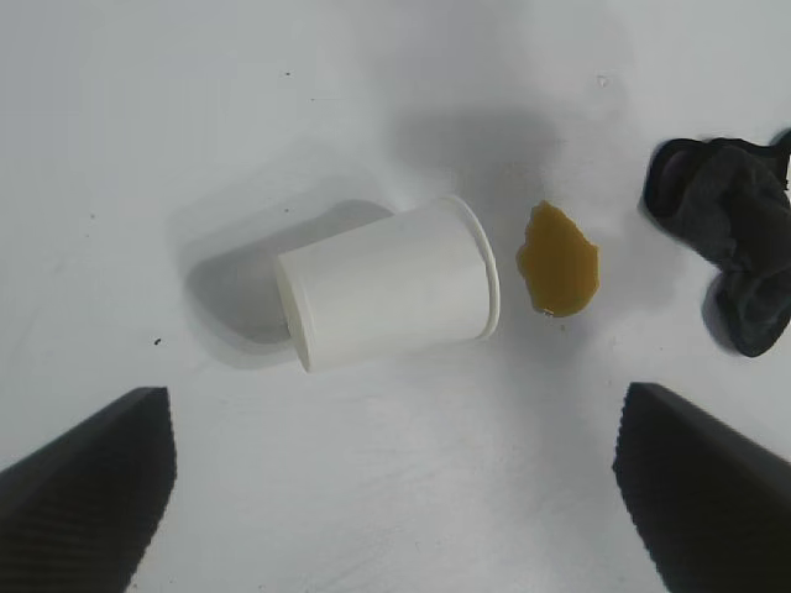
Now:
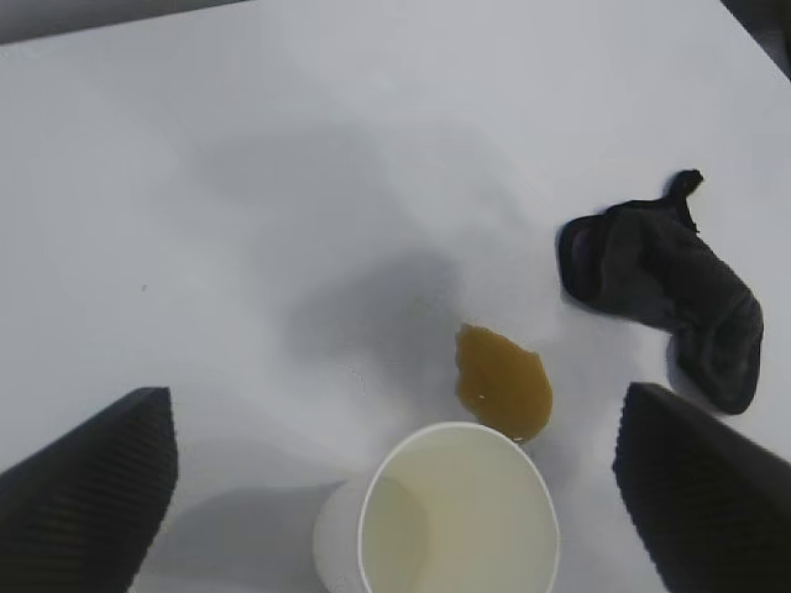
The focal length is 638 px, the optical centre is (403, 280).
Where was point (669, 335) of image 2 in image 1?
[718, 271]
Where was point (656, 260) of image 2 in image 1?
[738, 201]
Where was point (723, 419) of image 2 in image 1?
[735, 360]
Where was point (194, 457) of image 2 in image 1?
[297, 232]
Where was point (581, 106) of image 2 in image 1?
[730, 29]
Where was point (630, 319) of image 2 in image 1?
[690, 246]
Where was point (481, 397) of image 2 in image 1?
[536, 266]
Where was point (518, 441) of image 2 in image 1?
[548, 313]
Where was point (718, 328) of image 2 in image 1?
[766, 279]
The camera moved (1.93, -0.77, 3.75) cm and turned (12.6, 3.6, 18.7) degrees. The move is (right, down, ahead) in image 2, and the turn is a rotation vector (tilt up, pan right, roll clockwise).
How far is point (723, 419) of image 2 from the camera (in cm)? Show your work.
In image 1: (735, 360)
Lens distortion: small
With the camera's turn undone = (735, 360) rotated by (-12.6, -3.6, -18.7) degrees = (727, 394)
Disparity in y = 394 - 419 = -25 px
Pixels from centre = 394 - 280 = 114 px
Depth = (focal length * move down - pixels from centre * move ahead) / disparity = (638 * (-0.77) - 114 * 3.75) / (-25) = (-491.26 - 427.5) / (-25) = -918.76 / (-25) = 36.8 cm
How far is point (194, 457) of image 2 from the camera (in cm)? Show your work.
In image 1: (297, 232)
Lens distortion: small
With the camera's turn undone = (297, 232) rotated by (-12.6, -3.6, -18.7) degrees = (267, 415)
Disparity in x = 267 - 194 = 73 px
Pixels from centre = 267 - 403 = -136 px
Depth = (focal length * move right - pixels from centre * move ahead) / disparity = (638 * 1.93 - (-136) * 3.75) / 73 = (1231.34 - (-510)) / 73 = 1741.34 / 73 = 23.9 cm
